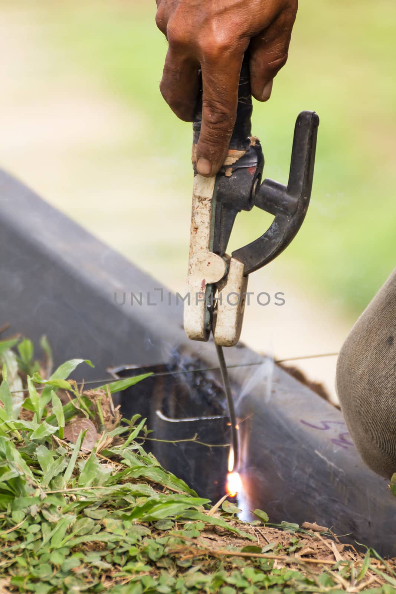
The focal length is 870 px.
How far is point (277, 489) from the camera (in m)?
0.598
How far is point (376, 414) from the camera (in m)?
0.548
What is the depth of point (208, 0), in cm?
46.7
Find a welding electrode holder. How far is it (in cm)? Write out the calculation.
Position in the image: (224, 214)
Edge pixels: (203, 340), (248, 57)
Apparent size = √((248 − 203)² + (340 − 57)²) = 287 px
True size ≈ 17.7 cm
Depth = focal length × true size / apparent size = 870 × 17.7 / 287 = 53.7 cm
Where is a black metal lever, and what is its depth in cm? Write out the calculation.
Position in the image: (284, 199)
Edge pixels: (245, 275), (317, 116)
Apparent size = √((317 − 245)² + (275 − 116)²) = 175 px
True size ≈ 10.7 cm
Depth = focal length × true size / apparent size = 870 × 10.7 / 175 = 53.2 cm
